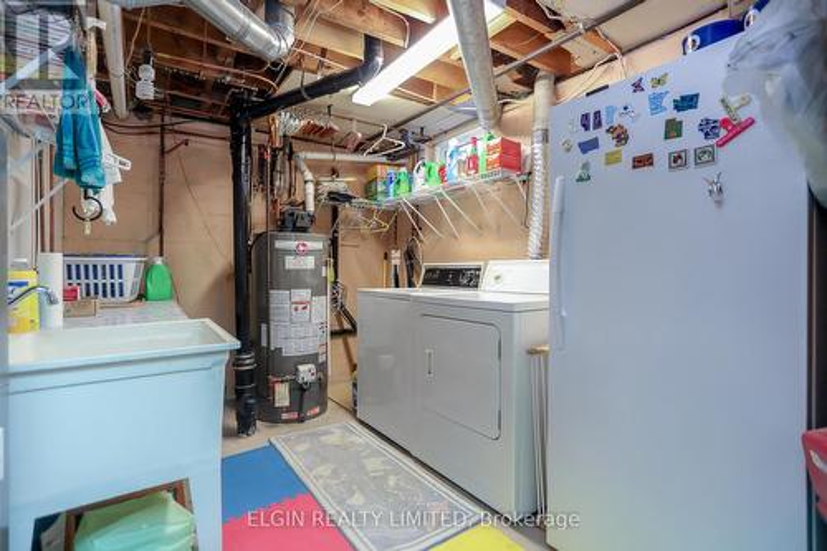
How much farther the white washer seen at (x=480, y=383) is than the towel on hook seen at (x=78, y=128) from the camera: 2.4 ft.
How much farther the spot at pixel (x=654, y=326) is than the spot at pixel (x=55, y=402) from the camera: 0.8 ft.
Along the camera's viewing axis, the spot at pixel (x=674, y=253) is 4.9 ft out.
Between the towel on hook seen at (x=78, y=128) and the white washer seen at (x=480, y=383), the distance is 5.8 ft.
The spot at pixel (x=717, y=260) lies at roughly 4.6 ft from the camera.
